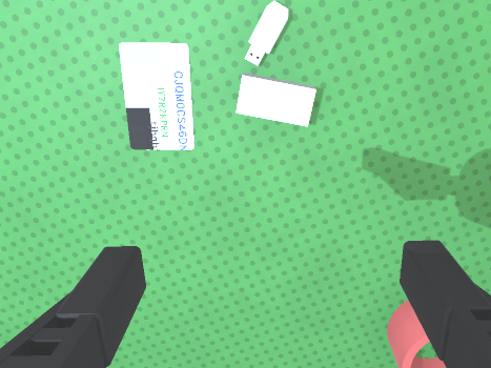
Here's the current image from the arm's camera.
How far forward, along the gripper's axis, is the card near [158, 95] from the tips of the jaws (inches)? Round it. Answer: The gripper's remaining advance to be level with the card near [158, 95] is 9 in.
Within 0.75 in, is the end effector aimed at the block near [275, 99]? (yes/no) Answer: Yes
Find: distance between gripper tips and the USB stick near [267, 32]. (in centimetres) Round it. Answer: The USB stick near [267, 32] sits 23 cm from the gripper's fingertips.
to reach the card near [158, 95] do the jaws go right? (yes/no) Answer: No
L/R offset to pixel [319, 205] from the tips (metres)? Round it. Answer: With respect to the gripper tips, the lateral displacement of pixel [319, 205] is 0.04 m to the right.
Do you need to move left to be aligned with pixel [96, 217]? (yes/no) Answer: Yes
